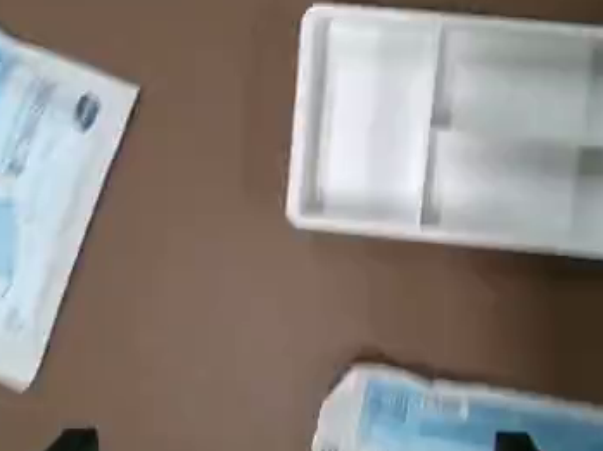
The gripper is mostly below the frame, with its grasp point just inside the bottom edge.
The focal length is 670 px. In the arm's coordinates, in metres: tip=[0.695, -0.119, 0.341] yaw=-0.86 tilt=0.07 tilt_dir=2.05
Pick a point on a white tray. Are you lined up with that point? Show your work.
White tray: pixel (450, 128)
Spot straight below the gripper: (366, 245)
Error right in the image ≈ 0.057 m
Error up in the image ≈ 0.082 m
Image right, in the arm's axes = (cos(yaw), sin(yaw)) = (cos(-0.86), sin(-0.86)) = (0.652, -0.758)
Image up, in the arm's axes = (-sin(yaw), cos(yaw)) = (0.758, 0.652)
Move = error right × image right + error up × image up = 0.057 × (0.652, -0.758) + 0.082 × (0.758, 0.652) = (0.099, 0.010) m
Target = tip + move = (0.695, -0.119) + (0.099, 0.010) = (0.794, -0.109) m
Length of the move = √(0.099² + 0.010²) = 0.100 m
Lined up (within 0.02 m)? 0.100 ≥ 0.02, so no
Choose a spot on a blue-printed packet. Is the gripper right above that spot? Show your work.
Blue-printed packet: pixel (16, 135)
Spot straight below the gripper: (366, 245)
Error right in the image ≈ -0.250 m
Error up in the image ≈ 0.078 m
Image right, in the arm's axes = (cos(yaw), sin(yaw)) = (cos(-0.86), sin(-0.86)) = (0.652, -0.758)
Image up, in the arm's axes = (-sin(yaw), cos(yaw)) = (0.758, 0.652)
Move = error right × image right + error up × image up = -0.250 × (0.652, -0.758) + 0.078 × (0.758, 0.652) = (-0.104, 0.240) m
Target = tip + move = (0.695, -0.119) + (-0.104, 0.240) = (0.591, 0.121) m
Length of the move = √((-0.104)² + 0.240²) = 0.262 m
Lined up (within 0.02 m)? 0.262 ≥ 0.02, so no
